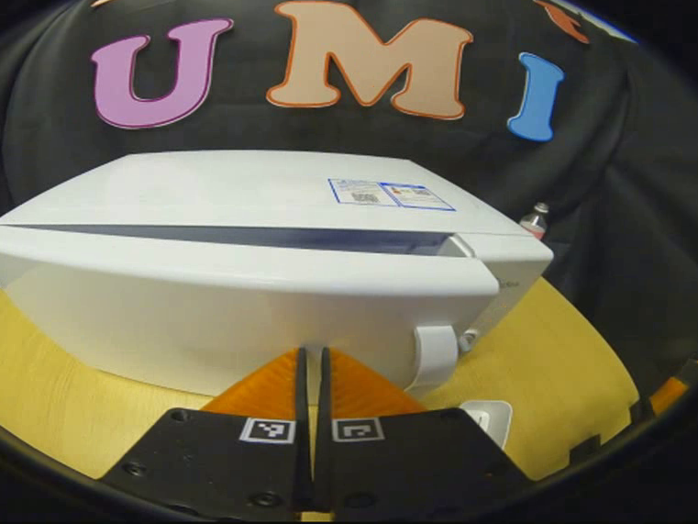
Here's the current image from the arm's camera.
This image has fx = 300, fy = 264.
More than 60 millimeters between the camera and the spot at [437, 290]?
Yes
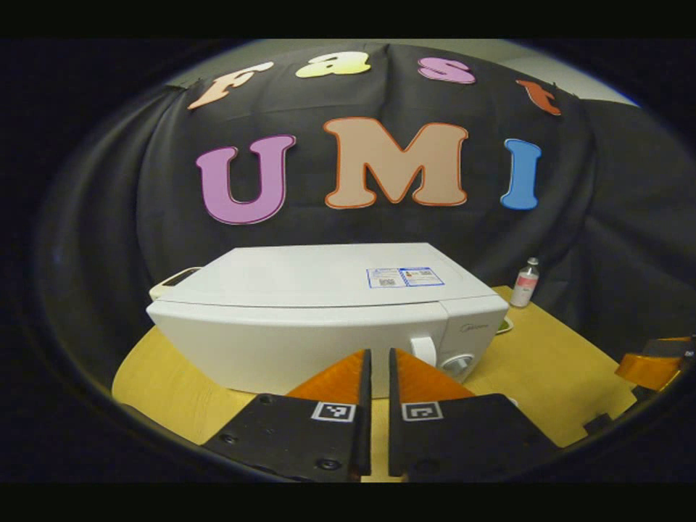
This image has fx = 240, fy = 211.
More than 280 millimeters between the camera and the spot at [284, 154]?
Yes
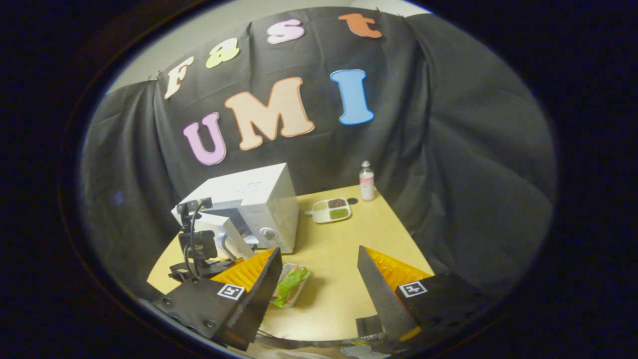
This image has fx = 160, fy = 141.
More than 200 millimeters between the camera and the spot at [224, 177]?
Yes
